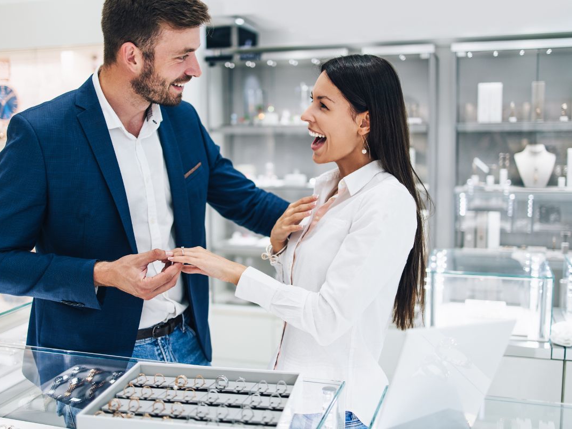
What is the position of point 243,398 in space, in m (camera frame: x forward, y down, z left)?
(1.13, 0.37, 0.08)

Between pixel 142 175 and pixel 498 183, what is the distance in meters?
3.15

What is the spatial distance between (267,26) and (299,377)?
151 inches

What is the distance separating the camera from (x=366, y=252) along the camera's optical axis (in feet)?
4.83

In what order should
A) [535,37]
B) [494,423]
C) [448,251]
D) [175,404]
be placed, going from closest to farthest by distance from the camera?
[175,404] < [494,423] < [448,251] < [535,37]

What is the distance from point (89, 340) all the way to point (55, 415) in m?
0.37

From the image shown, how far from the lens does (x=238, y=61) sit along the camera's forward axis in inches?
176

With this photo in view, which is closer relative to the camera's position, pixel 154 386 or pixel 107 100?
pixel 154 386

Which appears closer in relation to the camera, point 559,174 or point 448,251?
point 448,251

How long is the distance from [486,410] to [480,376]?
0.57 ft

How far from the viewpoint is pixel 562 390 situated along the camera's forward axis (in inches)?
105

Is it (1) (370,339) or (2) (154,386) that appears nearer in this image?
(2) (154,386)

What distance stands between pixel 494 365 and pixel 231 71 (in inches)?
149

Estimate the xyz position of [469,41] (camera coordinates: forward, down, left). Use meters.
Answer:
(4.12, -1.25, -1.32)

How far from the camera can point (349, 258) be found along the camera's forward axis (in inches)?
58.6

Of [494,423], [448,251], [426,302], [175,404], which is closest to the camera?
[175,404]

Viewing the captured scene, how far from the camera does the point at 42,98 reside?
4.11m

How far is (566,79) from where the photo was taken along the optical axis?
13.1 feet

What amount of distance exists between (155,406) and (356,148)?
101 centimetres

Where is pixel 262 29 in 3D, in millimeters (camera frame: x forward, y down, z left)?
(4634, -1507, 188)

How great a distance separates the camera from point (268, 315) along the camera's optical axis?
14.3ft

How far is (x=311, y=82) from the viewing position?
455cm

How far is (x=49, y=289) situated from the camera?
152 centimetres
